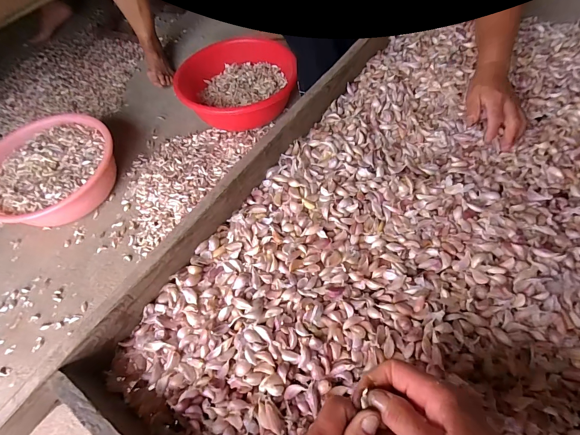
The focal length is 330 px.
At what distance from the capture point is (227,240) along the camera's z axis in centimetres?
47.2

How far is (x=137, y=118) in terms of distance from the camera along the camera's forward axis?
1.196m

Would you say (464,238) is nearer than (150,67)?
Yes

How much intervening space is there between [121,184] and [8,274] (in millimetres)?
353

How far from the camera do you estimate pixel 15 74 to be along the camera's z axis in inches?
52.33

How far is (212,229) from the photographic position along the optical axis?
1.563 feet

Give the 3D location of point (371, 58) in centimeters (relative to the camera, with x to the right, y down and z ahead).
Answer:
(16.4, -31.6, 64.5)

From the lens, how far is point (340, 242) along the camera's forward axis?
1.491ft

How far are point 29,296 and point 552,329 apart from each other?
1059mm

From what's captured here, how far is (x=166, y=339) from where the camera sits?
409 millimetres

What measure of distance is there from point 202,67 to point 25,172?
0.612 metres

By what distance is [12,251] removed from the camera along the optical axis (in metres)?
0.921

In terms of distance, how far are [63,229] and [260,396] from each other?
834mm

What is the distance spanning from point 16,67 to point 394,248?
5.439 feet

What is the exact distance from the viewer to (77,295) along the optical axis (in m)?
0.844

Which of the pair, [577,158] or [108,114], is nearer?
[577,158]

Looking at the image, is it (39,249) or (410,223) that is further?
(39,249)

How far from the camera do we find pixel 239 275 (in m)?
0.432

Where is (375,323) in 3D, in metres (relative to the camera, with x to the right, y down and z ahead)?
(0.103, 0.127, 0.389)

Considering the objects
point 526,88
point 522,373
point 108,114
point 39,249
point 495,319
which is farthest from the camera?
point 108,114

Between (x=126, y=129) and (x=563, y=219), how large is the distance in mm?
1255

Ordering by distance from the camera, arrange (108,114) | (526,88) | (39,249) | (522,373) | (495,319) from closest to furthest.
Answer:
(522,373), (495,319), (526,88), (39,249), (108,114)

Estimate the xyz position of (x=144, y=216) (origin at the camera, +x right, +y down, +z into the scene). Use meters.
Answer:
(-0.398, -0.002, 0.922)
